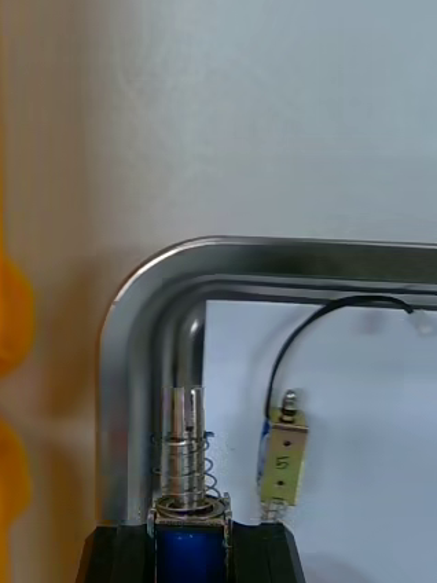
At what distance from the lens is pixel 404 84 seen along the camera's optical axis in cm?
18.5

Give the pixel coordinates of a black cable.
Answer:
(308, 321)

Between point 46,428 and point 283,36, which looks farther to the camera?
point 46,428

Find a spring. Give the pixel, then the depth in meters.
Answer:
(187, 465), 0.102 meters

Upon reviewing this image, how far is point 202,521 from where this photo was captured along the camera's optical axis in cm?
9.6

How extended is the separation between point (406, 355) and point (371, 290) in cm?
3.2

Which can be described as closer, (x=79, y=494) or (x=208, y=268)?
(x=208, y=268)

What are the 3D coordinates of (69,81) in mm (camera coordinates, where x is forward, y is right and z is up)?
(184, -52, 73)

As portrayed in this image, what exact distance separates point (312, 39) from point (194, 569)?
0.16 m

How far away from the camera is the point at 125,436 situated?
0.576 feet

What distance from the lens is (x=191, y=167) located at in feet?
0.62

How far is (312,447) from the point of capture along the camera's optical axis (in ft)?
0.67

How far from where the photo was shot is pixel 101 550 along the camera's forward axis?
0.304 ft

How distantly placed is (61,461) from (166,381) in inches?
2.18

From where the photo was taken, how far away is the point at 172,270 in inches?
6.54

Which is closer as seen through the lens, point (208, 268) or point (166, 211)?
point (208, 268)

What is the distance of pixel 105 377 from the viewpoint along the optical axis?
6.74 inches

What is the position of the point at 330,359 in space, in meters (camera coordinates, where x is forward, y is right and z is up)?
(0.198, 0.040, -0.025)

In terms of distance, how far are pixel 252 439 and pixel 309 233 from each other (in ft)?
0.26
